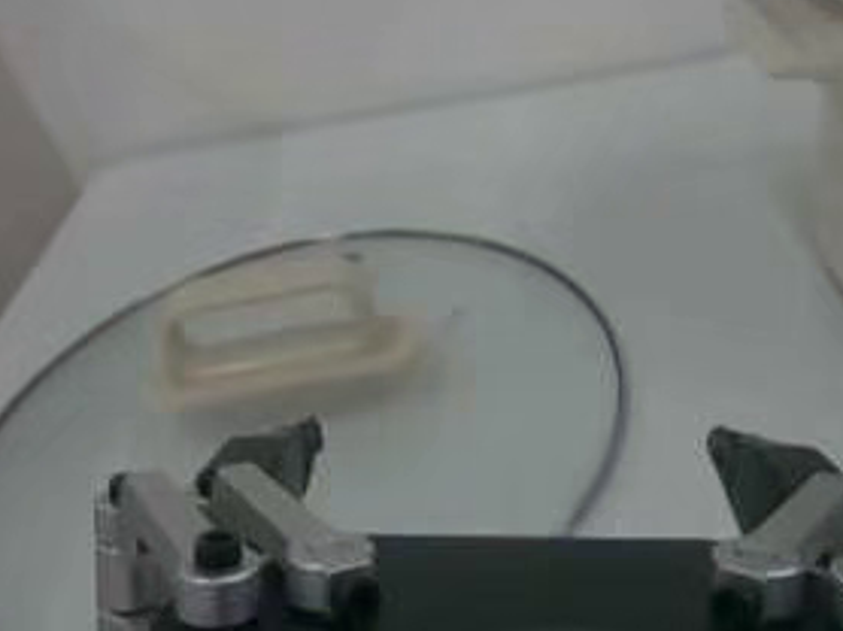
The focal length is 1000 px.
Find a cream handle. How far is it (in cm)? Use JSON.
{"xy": [359, 344], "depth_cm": 40.2}
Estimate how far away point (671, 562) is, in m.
0.159
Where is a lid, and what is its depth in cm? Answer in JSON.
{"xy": [507, 365], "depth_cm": 43.2}
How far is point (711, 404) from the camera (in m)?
0.393
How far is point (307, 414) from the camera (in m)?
0.429
